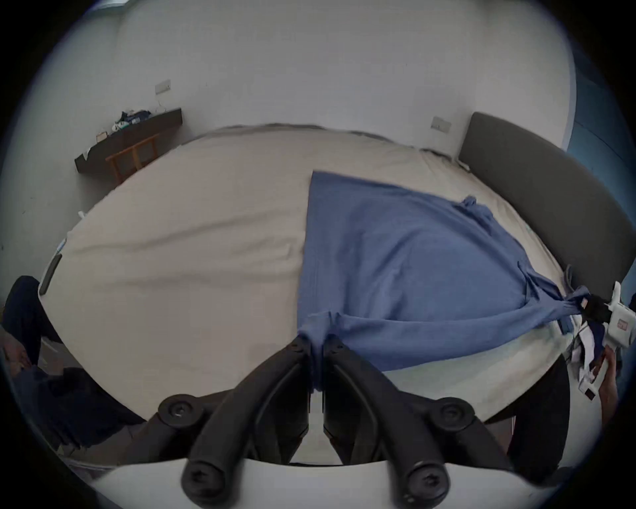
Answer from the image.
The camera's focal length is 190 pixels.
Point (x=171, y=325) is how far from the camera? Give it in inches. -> 6.9 in.
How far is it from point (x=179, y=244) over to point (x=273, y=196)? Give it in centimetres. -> 21.8 cm.
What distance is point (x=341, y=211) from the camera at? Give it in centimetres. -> 36.3 cm.
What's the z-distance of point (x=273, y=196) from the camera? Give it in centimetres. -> 39.2 cm.
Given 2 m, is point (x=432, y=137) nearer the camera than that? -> Yep.
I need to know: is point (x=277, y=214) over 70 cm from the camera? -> Nope.
